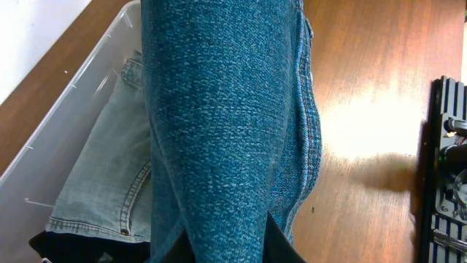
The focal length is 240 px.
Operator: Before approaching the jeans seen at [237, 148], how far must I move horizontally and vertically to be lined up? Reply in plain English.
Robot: Needs 0.002 m to the right and 0.036 m up to point at the jeans seen at [237, 148].
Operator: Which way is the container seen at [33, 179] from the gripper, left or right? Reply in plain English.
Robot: For the container, it's left.
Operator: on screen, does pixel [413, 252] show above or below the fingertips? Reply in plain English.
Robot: In the camera image, pixel [413, 252] is below the fingertips.
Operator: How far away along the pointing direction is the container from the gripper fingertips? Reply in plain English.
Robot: 0.139 m forward.
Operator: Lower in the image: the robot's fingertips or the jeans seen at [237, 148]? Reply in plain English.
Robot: The robot's fingertips are lower in the image.
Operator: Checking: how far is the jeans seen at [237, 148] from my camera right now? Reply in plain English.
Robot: Close to 0.073 m.
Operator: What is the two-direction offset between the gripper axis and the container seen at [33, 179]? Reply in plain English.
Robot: The alignment correction needed for the container seen at [33, 179] in gripper coordinates is 0.223 m to the left and 0.090 m down.
